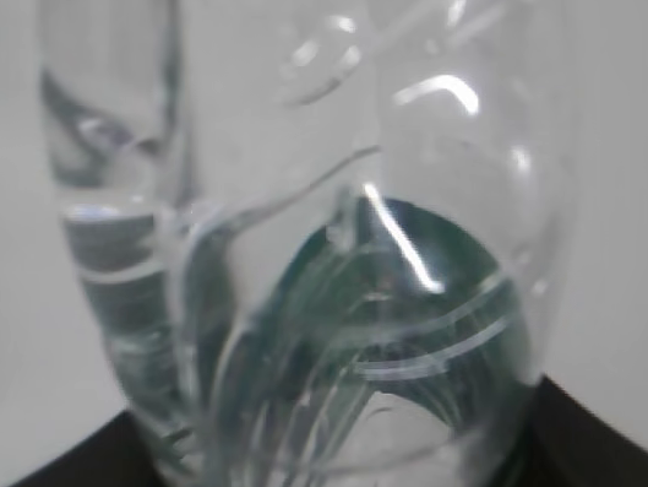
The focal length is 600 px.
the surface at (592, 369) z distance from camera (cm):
42
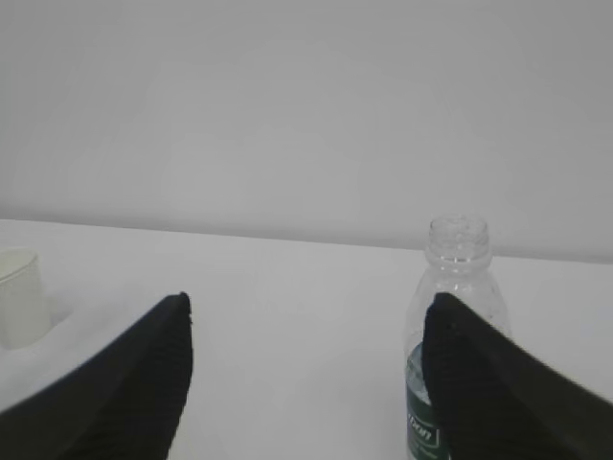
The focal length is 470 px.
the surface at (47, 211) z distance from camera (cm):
79
